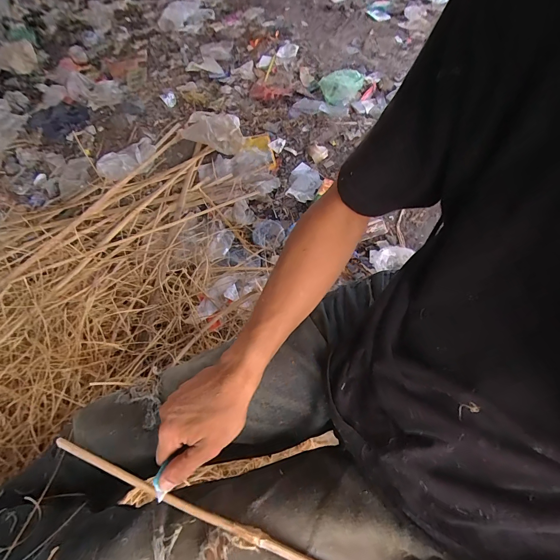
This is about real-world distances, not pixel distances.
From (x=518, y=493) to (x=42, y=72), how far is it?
1.912 meters

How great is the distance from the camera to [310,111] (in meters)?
1.116

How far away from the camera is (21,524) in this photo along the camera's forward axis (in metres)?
0.407

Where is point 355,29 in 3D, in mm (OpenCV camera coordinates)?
(330, -1090, 1411)

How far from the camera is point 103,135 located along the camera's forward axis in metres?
1.129

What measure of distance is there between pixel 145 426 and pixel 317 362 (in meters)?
0.236

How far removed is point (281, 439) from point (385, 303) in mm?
234

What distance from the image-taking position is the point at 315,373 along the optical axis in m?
0.411

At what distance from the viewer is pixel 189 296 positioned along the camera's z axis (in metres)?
0.780

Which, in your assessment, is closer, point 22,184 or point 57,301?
point 57,301

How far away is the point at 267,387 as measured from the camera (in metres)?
0.425

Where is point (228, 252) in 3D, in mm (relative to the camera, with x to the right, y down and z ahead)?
(-138, -75, 874)

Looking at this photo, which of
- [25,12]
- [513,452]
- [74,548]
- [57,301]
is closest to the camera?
[513,452]

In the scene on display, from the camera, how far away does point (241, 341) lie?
1.252ft

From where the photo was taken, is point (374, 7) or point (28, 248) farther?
point (374, 7)

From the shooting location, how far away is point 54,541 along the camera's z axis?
347 millimetres

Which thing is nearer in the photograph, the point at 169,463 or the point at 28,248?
the point at 169,463

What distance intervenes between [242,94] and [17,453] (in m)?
1.212

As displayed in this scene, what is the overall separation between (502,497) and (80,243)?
0.993 m

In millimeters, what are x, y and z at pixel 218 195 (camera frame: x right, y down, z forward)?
(-184, -254, 970)

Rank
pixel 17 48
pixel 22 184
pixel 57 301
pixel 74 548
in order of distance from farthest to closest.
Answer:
pixel 17 48
pixel 22 184
pixel 57 301
pixel 74 548

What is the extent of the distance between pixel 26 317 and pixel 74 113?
849mm

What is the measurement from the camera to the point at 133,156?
1.007 metres
